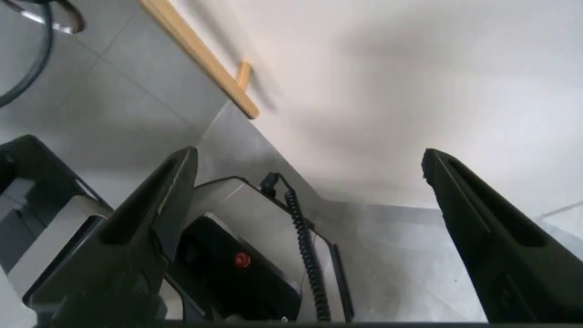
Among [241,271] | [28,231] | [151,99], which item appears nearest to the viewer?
[28,231]

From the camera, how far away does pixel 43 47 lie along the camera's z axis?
563mm

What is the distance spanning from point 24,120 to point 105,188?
0.275 metres

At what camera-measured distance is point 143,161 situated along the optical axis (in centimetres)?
87.9

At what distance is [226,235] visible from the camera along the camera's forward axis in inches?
23.83

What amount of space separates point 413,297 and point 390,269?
7.1 centimetres

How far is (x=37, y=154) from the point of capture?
0.435 meters

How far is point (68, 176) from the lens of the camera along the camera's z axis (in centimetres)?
42.7

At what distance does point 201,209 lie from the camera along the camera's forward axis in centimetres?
61.2

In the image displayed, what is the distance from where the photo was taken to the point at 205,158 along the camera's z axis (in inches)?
37.27

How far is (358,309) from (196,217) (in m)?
0.415

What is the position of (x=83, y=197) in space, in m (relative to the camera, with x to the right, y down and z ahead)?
(-0.283, 0.047, 0.409)

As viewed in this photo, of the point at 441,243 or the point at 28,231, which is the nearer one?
the point at 28,231

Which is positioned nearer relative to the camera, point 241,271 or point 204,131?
point 241,271

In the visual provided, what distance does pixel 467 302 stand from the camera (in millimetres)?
608

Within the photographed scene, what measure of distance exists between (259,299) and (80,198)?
36.4cm

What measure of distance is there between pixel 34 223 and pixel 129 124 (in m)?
0.426

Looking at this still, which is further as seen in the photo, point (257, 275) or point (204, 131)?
point (204, 131)

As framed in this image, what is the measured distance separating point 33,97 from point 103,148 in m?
0.199

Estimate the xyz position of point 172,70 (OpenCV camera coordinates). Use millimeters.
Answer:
(-309, -243, 789)

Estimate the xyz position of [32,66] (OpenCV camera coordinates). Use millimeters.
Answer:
(-487, -182, 566)

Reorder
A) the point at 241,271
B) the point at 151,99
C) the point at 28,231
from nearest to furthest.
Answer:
the point at 28,231, the point at 241,271, the point at 151,99

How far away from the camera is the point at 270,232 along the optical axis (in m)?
0.635
